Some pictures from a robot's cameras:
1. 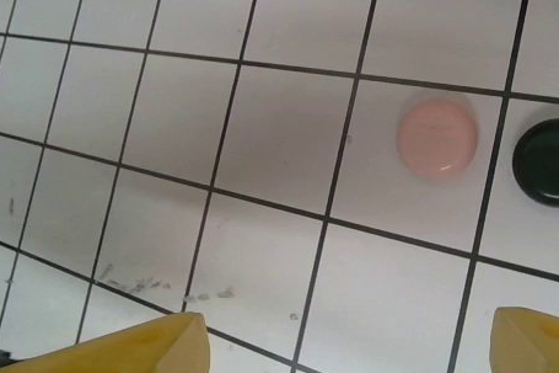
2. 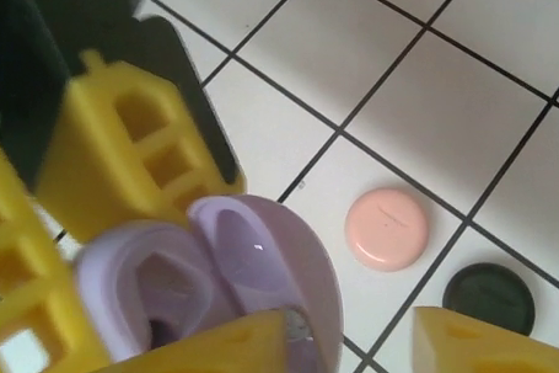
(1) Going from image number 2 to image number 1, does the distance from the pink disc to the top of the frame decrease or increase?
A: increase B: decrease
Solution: B: decrease
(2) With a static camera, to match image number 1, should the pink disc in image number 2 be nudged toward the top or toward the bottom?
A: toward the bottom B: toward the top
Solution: B: toward the top
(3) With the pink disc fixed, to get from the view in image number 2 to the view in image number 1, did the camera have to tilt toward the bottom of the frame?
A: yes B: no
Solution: A: yes
